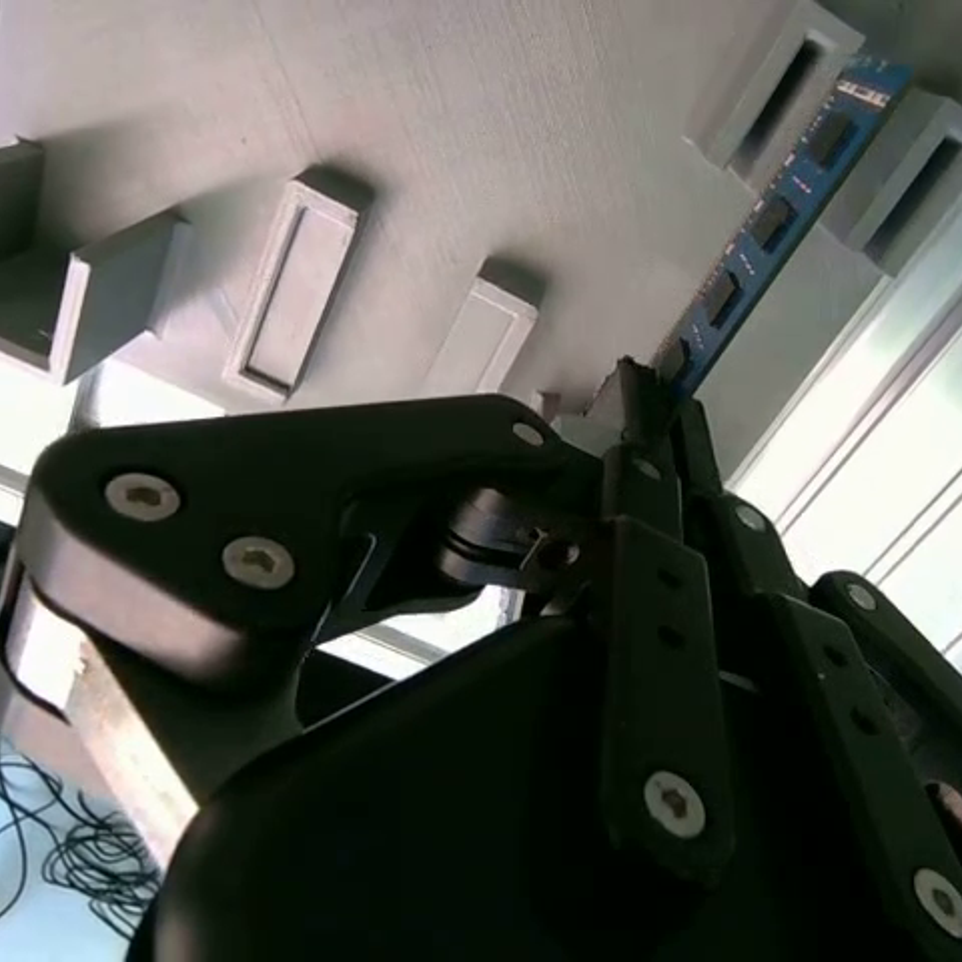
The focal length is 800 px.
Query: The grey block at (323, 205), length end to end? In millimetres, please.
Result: 59
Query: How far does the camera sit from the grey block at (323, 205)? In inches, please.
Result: 7.2
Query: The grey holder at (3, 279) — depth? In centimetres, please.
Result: 18.7
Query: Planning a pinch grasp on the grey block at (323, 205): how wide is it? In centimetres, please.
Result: 1.8
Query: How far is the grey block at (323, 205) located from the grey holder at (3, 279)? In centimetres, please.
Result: 8.1
